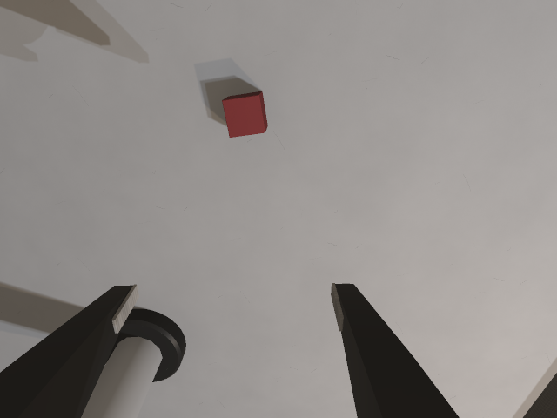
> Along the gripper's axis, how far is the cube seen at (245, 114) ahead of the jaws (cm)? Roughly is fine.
Approx. 16 centimeters
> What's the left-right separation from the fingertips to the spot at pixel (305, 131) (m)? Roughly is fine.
0.04 meters to the right
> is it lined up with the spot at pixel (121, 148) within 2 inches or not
No
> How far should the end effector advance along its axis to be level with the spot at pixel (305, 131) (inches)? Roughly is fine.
Approx. 8 inches
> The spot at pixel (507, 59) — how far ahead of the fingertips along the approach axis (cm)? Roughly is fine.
Approx. 18 centimeters
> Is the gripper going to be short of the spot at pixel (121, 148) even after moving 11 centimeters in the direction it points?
Yes
